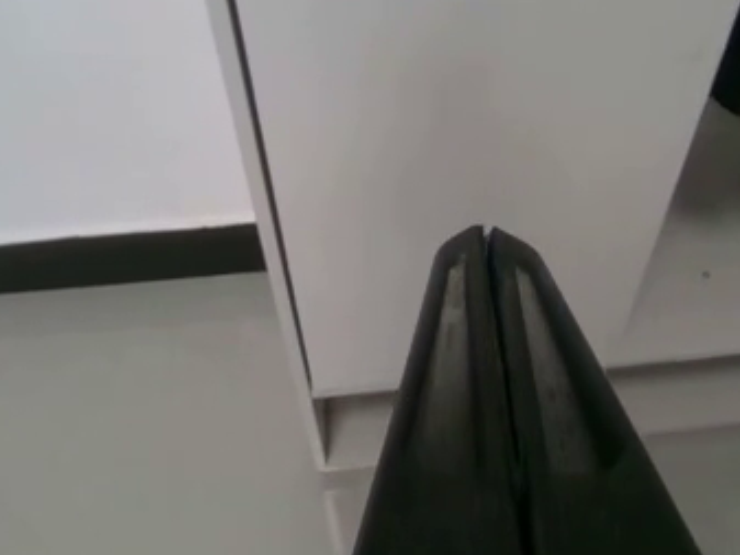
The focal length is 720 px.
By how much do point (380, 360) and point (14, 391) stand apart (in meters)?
0.361

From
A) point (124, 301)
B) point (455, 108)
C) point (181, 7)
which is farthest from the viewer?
point (124, 301)

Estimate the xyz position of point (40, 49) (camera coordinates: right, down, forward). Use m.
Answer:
(-0.236, -0.165, 0.538)

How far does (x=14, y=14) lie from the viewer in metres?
0.520

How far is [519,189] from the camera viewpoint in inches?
14.23

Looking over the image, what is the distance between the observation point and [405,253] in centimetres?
38.8

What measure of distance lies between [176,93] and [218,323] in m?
0.209

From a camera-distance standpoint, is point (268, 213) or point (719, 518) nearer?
point (268, 213)

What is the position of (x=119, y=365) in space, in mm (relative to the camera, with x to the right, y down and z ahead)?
(-218, 77, 649)

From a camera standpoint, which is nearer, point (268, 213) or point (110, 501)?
point (268, 213)

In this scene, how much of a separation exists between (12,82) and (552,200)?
0.417 m

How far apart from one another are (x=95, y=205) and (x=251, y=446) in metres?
0.246

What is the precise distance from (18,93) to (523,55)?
1.375 ft

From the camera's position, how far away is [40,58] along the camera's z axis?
0.543 metres

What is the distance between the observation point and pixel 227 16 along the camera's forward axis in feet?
0.926

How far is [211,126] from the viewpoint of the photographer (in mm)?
589

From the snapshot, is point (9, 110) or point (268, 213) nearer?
point (268, 213)

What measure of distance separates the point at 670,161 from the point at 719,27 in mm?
74

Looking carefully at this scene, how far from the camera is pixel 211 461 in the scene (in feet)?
1.954

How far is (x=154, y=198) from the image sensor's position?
637mm

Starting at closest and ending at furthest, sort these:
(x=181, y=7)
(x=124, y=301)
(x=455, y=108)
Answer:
(x=455, y=108) → (x=181, y=7) → (x=124, y=301)

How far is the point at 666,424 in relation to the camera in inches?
23.57

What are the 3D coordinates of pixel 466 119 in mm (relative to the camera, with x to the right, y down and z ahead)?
(45, -73, 328)
